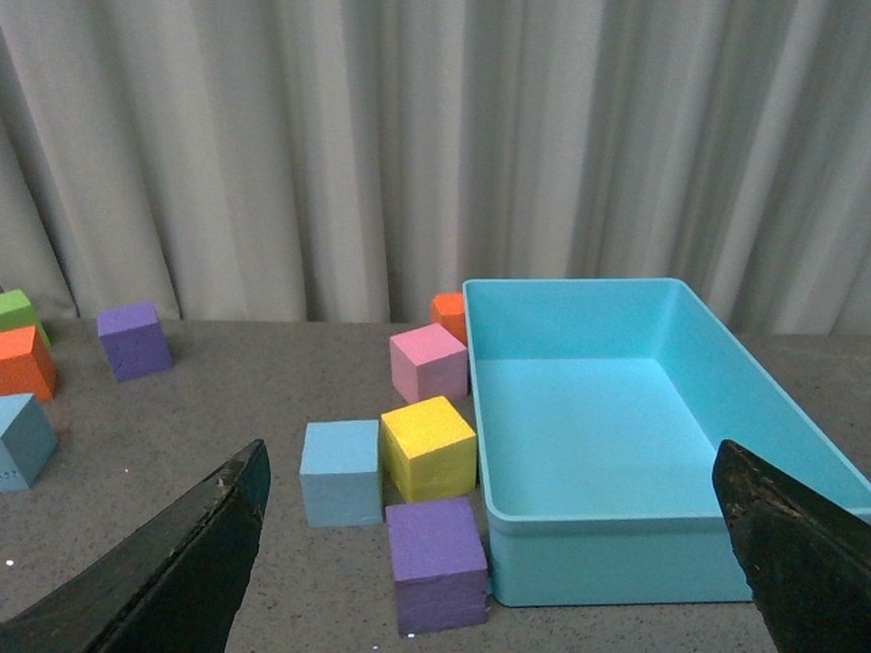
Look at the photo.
The straight-line distance between the gripper tips and the smooth block at (340,472) is 0.33 meters.
